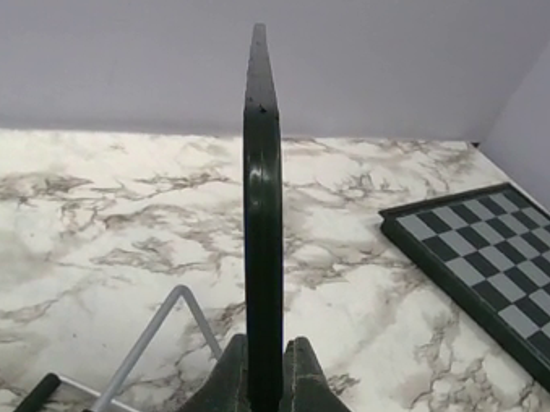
Quick one: depth of pixel 348,99? [centimetres]
=> roughly 80 cm
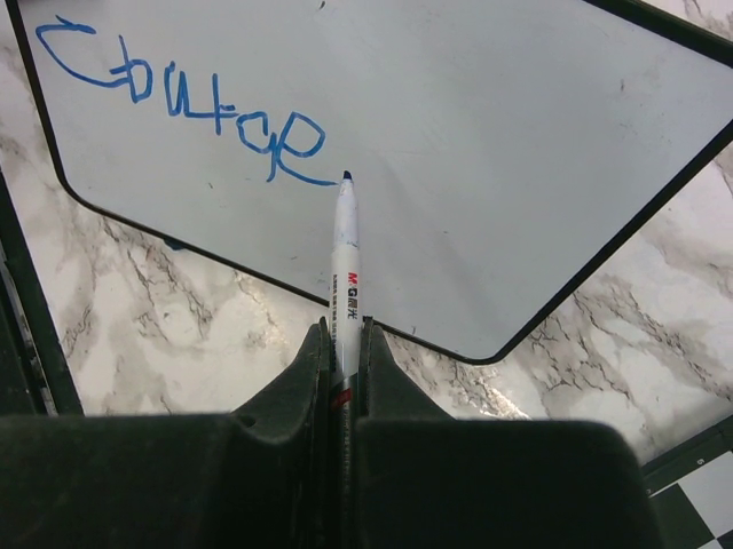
Quick one: depth of pixel 538,177? [centimetres]
=> roughly 19 cm
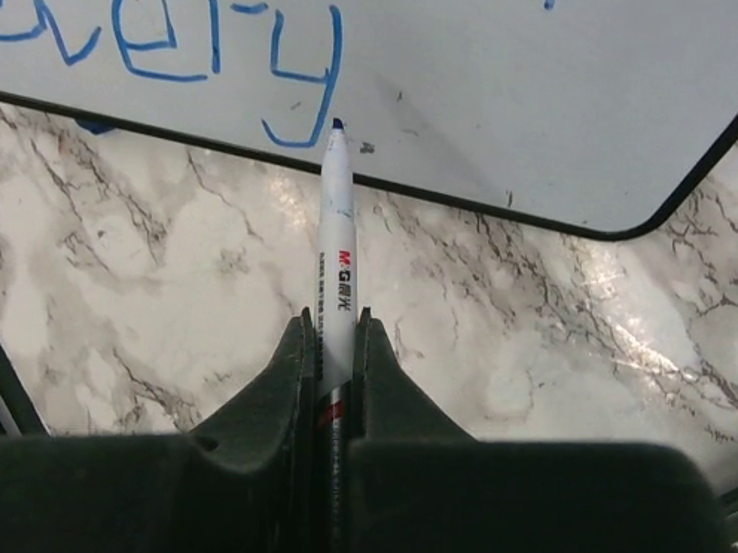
Quick one: depth of pixel 21,75? [centimetres]
=> roughly 21 cm
